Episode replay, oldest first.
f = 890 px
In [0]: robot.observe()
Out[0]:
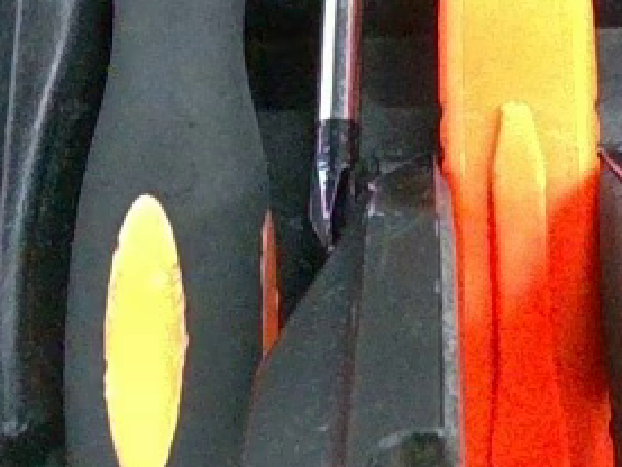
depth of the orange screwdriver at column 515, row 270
Approximately 87 millimetres

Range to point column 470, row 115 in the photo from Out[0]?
Approximately 94 millimetres

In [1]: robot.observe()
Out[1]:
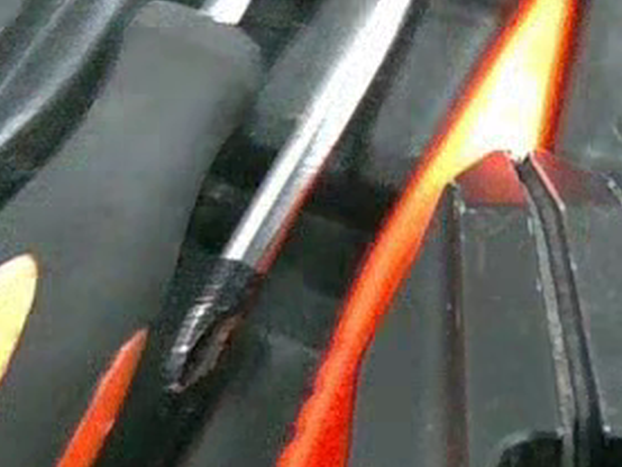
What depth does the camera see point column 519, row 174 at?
Approximately 91 millimetres

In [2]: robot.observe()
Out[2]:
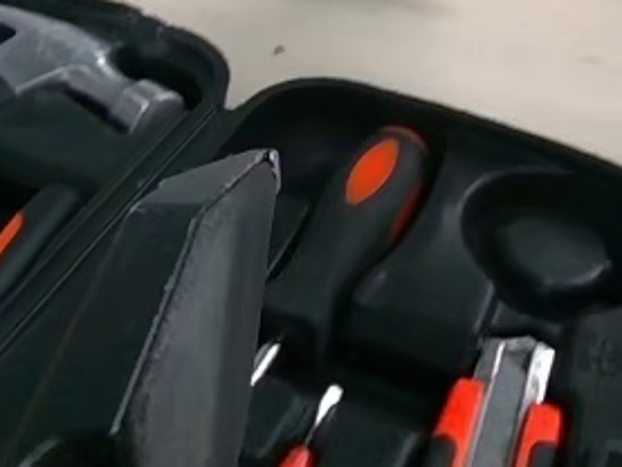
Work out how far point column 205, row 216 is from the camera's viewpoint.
Approximately 79 millimetres

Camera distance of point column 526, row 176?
Approximately 270 millimetres

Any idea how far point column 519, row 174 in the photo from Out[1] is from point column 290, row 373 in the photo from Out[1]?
Approximately 36 millimetres

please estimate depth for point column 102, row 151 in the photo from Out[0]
Approximately 104 millimetres

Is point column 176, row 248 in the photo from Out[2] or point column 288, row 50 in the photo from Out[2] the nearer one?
Point column 176, row 248 in the photo from Out[2]

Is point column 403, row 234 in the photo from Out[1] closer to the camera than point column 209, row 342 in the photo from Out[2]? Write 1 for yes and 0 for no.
0

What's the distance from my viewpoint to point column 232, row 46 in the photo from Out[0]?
Approximately 106 millimetres

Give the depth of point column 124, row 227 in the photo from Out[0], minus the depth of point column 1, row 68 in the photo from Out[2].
-192 millimetres

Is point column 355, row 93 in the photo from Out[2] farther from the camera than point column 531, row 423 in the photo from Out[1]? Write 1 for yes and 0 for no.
1

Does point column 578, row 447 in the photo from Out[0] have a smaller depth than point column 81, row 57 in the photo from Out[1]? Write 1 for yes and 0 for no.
1

